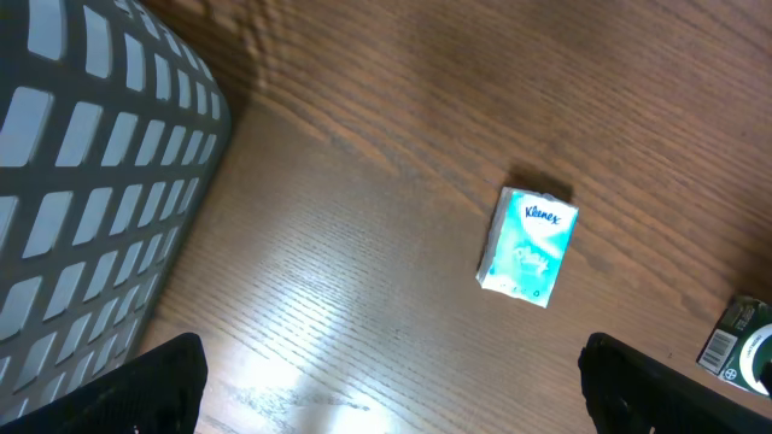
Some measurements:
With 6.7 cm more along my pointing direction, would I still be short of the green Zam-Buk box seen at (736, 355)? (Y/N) Y
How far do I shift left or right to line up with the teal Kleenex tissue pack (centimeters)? 10.1 to the right
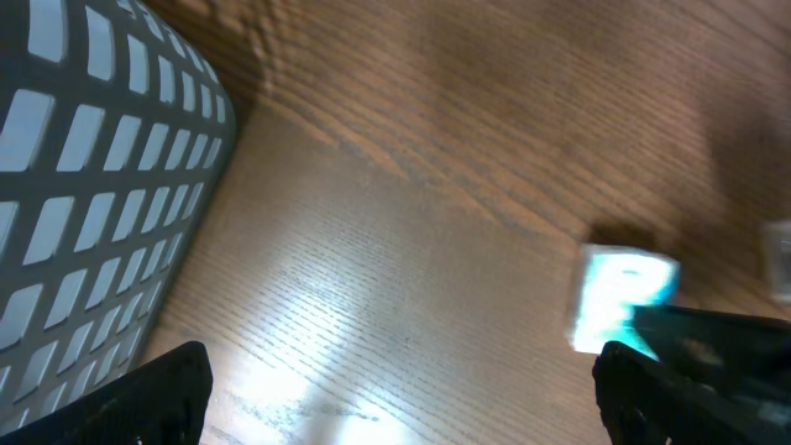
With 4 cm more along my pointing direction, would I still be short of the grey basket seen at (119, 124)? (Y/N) Y
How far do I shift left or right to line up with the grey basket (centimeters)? 10.8 to the left
